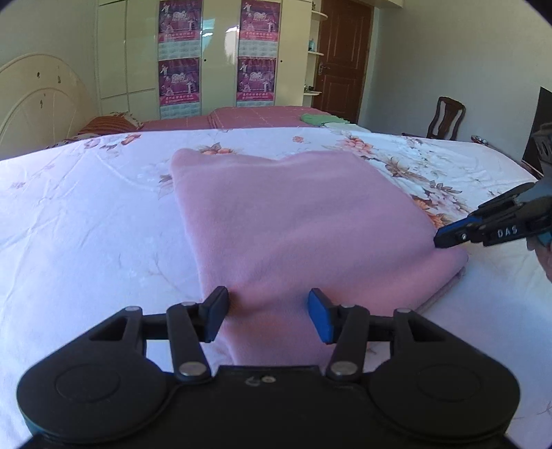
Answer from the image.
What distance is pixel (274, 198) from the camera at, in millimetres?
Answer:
220 millimetres.
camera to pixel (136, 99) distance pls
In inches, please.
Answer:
72.9 inches.
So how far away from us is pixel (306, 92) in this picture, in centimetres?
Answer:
254.0 centimetres.
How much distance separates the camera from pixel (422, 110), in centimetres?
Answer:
230.4 centimetres.
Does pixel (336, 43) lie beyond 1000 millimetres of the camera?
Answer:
Yes.
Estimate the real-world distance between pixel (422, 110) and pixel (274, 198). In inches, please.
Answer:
120.1 inches.
